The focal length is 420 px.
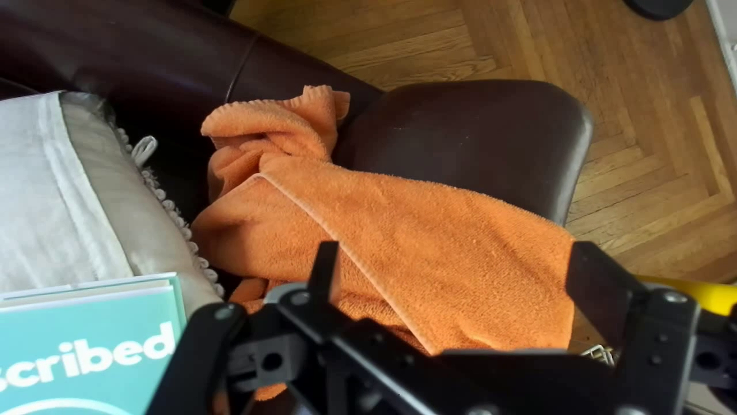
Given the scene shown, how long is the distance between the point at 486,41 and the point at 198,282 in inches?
47.65

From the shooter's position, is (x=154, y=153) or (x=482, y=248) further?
(x=154, y=153)

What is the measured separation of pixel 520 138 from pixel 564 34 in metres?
1.178

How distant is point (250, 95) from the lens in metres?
0.493

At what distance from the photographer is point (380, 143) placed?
426 mm

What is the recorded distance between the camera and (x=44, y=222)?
0.327 metres

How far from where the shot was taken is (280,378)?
0.383ft

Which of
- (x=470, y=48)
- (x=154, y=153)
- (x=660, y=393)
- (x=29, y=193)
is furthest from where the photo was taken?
(x=470, y=48)

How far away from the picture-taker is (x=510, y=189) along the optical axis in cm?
36.6

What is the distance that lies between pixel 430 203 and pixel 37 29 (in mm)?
472

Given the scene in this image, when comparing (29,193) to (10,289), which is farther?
(29,193)

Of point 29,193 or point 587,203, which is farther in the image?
point 587,203

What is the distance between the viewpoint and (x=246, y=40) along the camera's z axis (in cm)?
49.7

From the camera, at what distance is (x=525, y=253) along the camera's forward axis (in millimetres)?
344

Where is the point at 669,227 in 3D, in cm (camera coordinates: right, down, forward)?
(97.1, 6.0, 137.7)

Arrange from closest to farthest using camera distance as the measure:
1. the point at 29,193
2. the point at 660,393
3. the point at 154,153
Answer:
1. the point at 660,393
2. the point at 29,193
3. the point at 154,153

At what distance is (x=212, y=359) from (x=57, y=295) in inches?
8.88

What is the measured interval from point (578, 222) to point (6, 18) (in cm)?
135.8

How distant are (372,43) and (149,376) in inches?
43.56

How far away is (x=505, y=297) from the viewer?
1.078 ft

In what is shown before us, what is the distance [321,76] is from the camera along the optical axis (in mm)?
514

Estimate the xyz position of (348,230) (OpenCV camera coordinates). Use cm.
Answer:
(-1.8, 1.8, 34.1)

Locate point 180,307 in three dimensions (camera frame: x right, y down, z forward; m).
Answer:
(-0.123, 0.063, 0.272)
